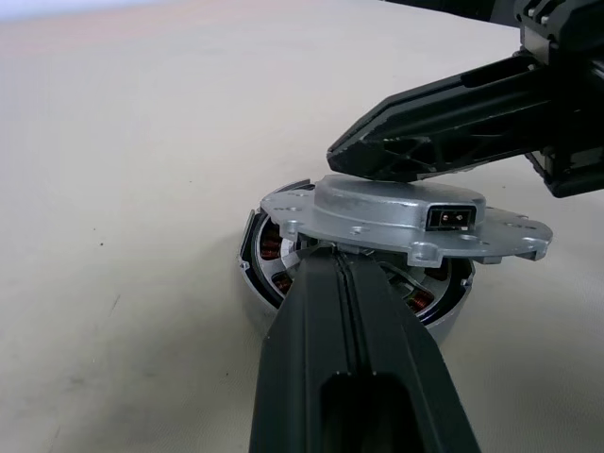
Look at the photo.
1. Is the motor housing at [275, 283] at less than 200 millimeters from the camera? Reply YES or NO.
YES.
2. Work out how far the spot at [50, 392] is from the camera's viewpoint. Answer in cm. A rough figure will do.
13 centimeters.
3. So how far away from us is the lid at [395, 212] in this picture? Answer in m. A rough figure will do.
0.11 meters.
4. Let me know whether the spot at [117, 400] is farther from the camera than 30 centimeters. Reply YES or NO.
NO.
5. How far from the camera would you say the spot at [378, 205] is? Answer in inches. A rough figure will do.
4 inches.
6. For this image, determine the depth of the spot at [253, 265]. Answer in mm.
142 millimeters.
